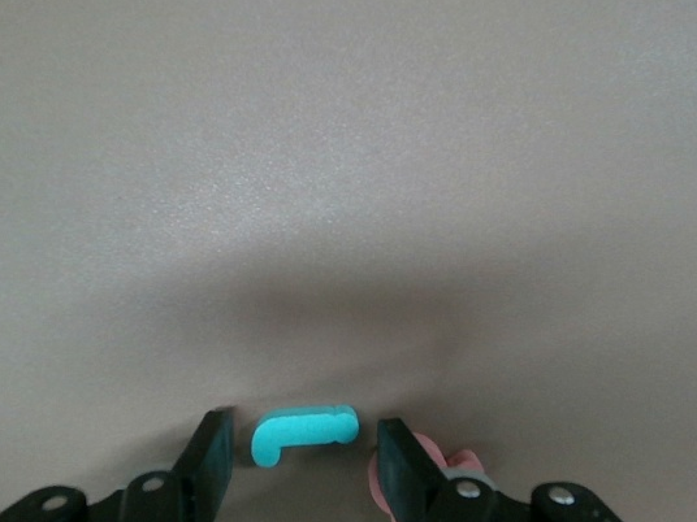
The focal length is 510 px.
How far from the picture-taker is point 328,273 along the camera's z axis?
0.520 feet

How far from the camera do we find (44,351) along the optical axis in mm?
155

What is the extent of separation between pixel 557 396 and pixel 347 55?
0.127 m

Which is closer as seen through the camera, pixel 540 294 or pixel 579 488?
pixel 579 488

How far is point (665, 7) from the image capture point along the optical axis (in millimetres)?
161

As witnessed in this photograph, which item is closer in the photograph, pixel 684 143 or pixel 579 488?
pixel 579 488

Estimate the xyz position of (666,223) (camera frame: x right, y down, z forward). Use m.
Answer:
(0.102, -0.012, 0.163)

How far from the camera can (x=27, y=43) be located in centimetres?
15.2

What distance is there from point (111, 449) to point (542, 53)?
186mm

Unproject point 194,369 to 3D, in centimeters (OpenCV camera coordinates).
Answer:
(-4.8, 3.4, 15.7)

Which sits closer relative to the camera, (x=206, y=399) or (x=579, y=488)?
(x=579, y=488)

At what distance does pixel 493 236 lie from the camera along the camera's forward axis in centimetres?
16.1

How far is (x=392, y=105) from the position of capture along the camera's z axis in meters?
0.158

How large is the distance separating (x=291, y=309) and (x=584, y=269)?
0.309 ft

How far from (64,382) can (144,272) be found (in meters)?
0.043

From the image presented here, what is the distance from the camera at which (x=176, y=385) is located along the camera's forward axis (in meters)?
0.157

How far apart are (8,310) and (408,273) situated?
12.6cm

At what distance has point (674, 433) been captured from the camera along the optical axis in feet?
0.541

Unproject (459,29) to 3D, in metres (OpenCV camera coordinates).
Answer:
(0.035, -0.074, 0.158)

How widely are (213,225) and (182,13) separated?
0.221 ft

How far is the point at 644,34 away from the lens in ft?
0.529
